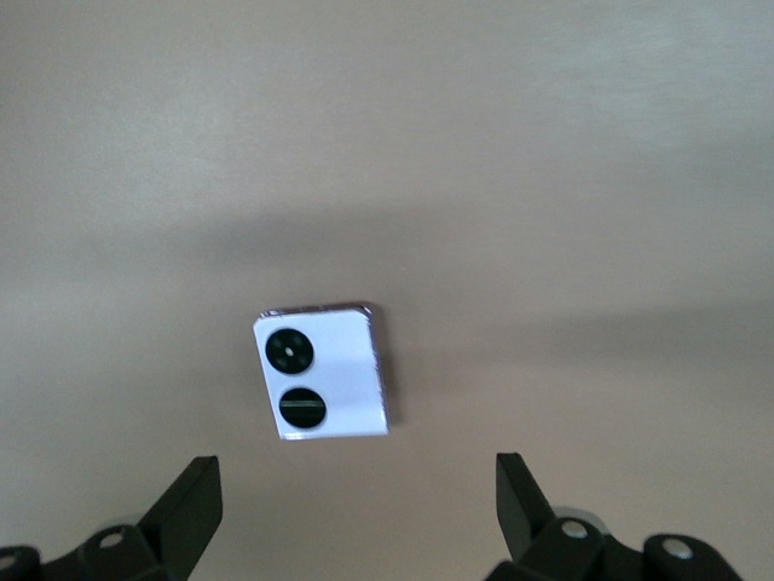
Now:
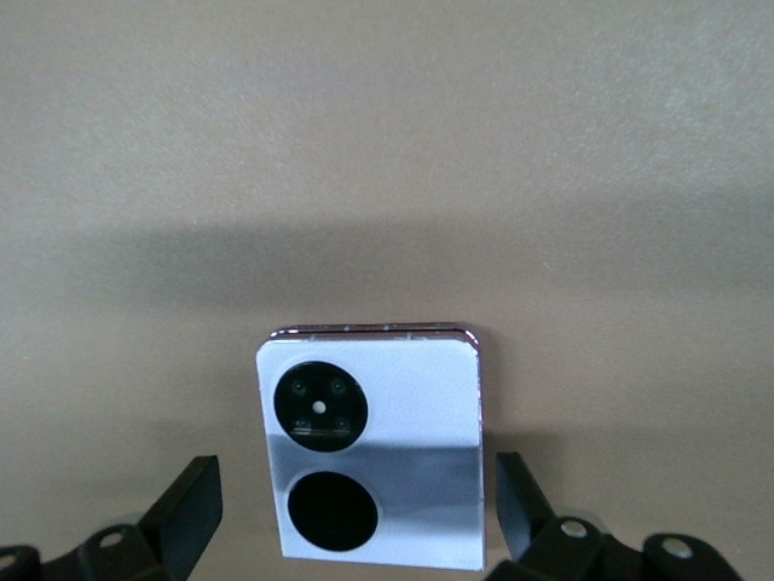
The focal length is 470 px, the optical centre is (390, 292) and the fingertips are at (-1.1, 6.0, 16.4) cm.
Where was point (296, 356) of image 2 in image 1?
[275, 326]
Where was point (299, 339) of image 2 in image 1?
[275, 316]
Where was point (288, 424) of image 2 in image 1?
[274, 362]
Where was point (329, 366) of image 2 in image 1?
[292, 330]
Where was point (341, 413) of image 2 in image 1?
[301, 354]
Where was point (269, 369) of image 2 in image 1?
[261, 334]
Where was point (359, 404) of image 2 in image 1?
[310, 349]
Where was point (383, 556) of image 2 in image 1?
[335, 426]
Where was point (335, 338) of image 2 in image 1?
[295, 314]
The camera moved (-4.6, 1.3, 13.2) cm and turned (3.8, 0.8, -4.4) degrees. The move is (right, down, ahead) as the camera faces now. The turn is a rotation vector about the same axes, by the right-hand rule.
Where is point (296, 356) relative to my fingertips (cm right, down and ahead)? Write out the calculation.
Match in image 1: (275, 326)
Lens distortion: small
With the camera's turn undone = (275, 326) rotated by (-3.8, -0.8, 4.4) degrees = (264, 348)
Disparity in x = 264 - 296 = -32 px
Pixels from centre = 264 - 390 = -126 px
Depth = (focal length * move right - pixels from centre * move ahead) / disparity = (470 * (-4.6) - (-126) * 13.2) / (-32) = (-2162 - (-1663.2)) / (-32) = -498.8 / (-32) = 15.6 cm
Right of the camera = (x - centre x) * depth / focal length = (296 - 390) * 15.6 / 470 = -3.1 cm
Down from the camera = (y - centre y) * depth / focal length = (356 - 292) * 15.6 / 470 = 2.1 cm
Offset = (right, down, depth) - fingertips = (-3.1, 2.1, 15.6) - (-1.1, 6.0, 16.4) = (-2.0, -3.9, -0.8) cm
Would the fingertips close on that exact spot? no
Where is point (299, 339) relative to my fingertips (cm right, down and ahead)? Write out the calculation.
Match in image 1: (275, 316)
Lens distortion: small
With the camera's turn undone = (275, 316) rotated by (-3.8, -0.8, 4.4) degrees = (265, 338)
Disparity in x = 265 - 299 = -34 px
Pixels from centre = 265 - 390 = -125 px
Depth = (focal length * move right - pixels from centre * move ahead) / disparity = (470 * (-4.6) - (-125) * 13.2) / (-34) = (-2162 - (-1650)) / (-34) = -512 / (-34) = 15.1 cm
Right of the camera = (x - centre x) * depth / focal length = (299 - 390) * 15.1 / 470 = -2.9 cm
Down from the camera = (y - centre y) * depth / focal length = (339 - 292) * 15.1 / 470 = 1.5 cm
Offset = (right, down, depth) - fingertips = (-2.9, 1.5, 15.1) - (-1.1, 6.0, 16.4) = (-1.8, -4.5, -1.3) cm
Would the fingertips close on that exact spot? no
